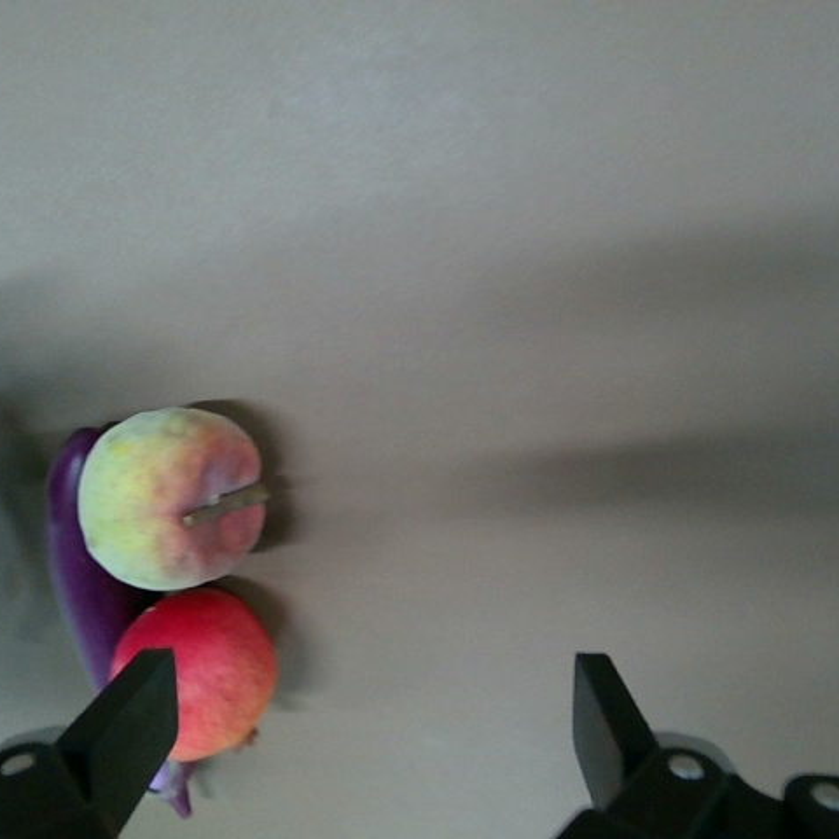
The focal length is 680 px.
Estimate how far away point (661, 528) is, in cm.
29.5
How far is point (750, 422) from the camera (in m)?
0.272
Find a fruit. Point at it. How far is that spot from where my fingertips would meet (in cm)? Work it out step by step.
Where the fingertips would meet: at (381, 668), depth ≈ 16.4 cm
Fruit: at (217, 638), depth ≈ 30.9 cm
Ahead = object depth - fingertip depth = 30.9 - 16.4 = 14.5 cm
Right of the fingertips ≈ -8.5 cm
Down from the fingertips ≈ 4.0 cm
Straight-line distance = √(ahead² + right² + down²) = √(14.5² + (-8.5)² + 4.0²) = 17.3 cm
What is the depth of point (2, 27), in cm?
28.1
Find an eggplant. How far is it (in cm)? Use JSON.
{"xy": [100, 603], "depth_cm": 33.3}
